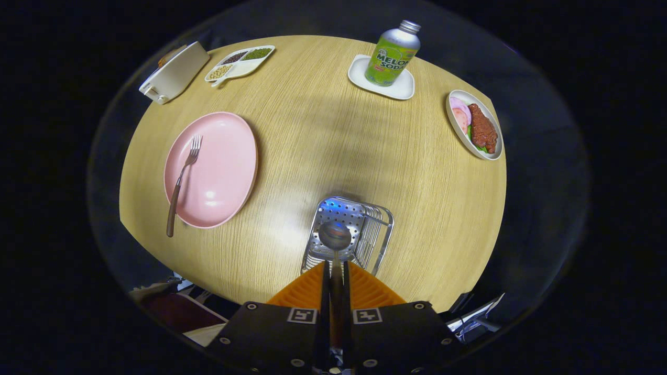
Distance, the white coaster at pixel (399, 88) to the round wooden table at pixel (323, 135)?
19.2 cm.
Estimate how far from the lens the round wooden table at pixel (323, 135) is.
24.9 cm.
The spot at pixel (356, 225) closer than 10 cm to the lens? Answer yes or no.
No.
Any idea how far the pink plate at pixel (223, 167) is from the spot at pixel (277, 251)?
17.1 cm.
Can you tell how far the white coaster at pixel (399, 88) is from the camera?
26.1 cm.
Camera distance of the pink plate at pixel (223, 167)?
23.0 cm.
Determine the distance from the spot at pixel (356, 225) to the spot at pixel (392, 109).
23.2 cm.
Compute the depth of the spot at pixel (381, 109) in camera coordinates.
26.0 cm.
